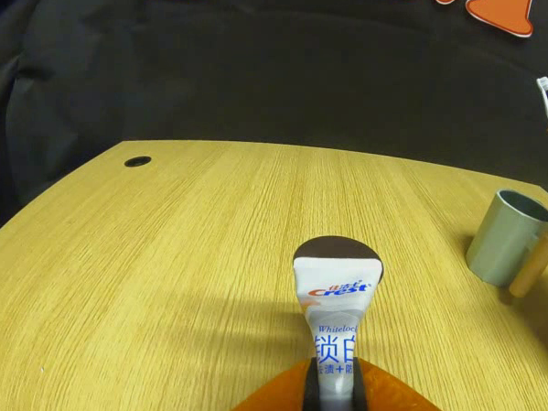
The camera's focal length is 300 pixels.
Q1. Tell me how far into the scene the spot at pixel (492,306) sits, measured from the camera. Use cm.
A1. 23 cm

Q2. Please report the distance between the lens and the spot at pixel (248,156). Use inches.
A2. 23 in

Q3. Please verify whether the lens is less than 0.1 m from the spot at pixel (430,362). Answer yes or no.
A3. no

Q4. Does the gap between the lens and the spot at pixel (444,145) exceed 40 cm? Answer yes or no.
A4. yes

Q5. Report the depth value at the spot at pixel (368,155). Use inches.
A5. 25 in

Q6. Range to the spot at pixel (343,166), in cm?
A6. 56 cm

